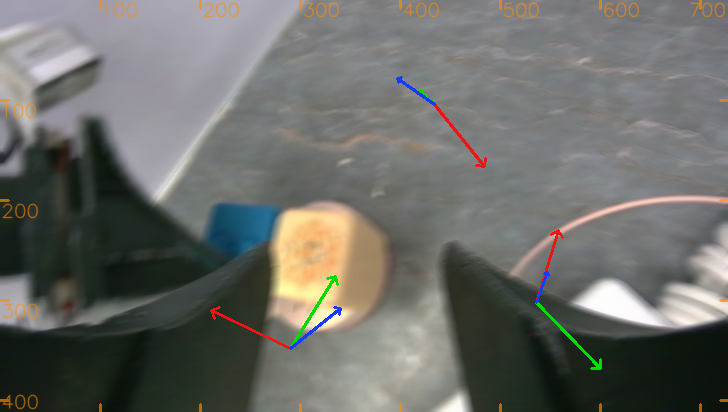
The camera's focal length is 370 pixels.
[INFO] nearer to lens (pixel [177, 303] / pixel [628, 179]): Pixel [177, 303]
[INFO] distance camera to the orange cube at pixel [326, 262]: 217 mm
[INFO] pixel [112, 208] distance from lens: 194 mm
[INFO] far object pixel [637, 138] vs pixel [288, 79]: Pixel [288, 79]
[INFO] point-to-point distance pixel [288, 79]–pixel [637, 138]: 325 mm
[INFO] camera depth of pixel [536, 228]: 256 mm
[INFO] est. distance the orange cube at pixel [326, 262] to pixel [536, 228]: 148 mm
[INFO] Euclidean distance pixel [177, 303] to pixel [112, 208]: 142 mm
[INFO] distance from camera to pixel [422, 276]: 280 mm
